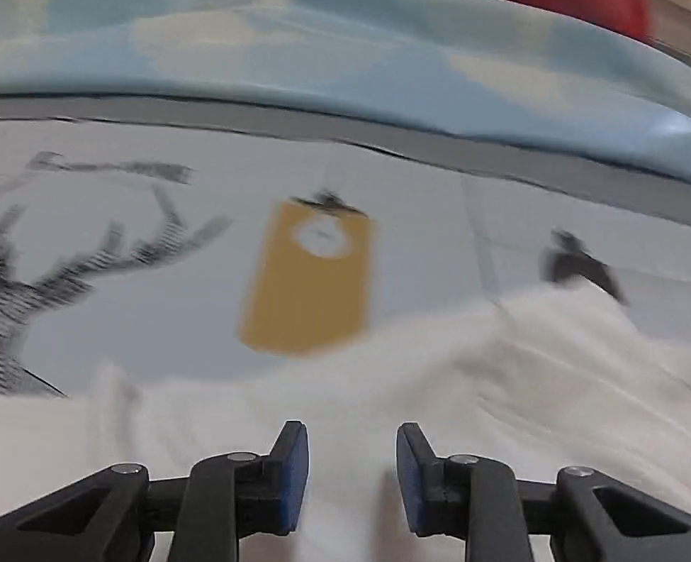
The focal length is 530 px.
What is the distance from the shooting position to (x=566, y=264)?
1.037ft

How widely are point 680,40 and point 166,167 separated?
123.0 centimetres

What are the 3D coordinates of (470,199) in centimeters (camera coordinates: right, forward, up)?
(8.5, 35.4, 5.7)

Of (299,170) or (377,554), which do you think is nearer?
(377,554)

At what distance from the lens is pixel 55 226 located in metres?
0.278

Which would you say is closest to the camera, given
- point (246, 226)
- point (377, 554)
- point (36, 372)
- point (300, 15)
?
point (377, 554)

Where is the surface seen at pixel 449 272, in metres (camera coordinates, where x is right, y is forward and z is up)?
(0.058, 0.294, 0.005)

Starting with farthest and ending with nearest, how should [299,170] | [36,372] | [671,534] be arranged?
[299,170], [36,372], [671,534]

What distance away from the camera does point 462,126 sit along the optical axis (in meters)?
0.434

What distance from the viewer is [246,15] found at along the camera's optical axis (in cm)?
49.6

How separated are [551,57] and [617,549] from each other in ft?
2.000

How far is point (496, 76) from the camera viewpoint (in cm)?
48.0

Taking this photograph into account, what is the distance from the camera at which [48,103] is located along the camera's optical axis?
0.395 m

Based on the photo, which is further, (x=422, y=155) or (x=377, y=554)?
(x=422, y=155)

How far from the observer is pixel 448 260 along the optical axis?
0.301 m

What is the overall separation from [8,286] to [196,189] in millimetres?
131

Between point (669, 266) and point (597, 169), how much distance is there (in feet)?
0.429

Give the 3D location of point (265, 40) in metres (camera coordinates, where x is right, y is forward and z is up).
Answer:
(-0.077, 0.468, 0.231)

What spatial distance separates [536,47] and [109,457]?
0.594 metres

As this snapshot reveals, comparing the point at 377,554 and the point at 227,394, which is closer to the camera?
the point at 377,554

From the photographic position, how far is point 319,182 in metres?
0.341

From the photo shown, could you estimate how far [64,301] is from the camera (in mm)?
238

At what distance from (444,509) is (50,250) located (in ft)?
0.848
